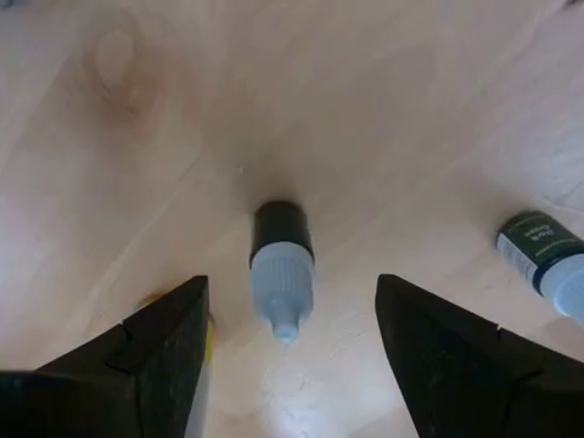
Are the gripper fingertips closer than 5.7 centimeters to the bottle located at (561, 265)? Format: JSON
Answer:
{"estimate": false}
